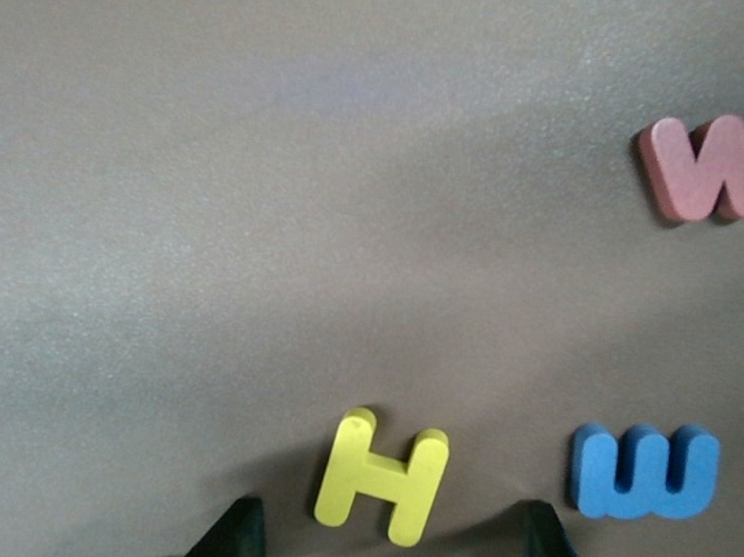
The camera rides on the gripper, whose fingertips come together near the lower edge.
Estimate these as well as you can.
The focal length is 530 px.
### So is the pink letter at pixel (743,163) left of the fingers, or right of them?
right

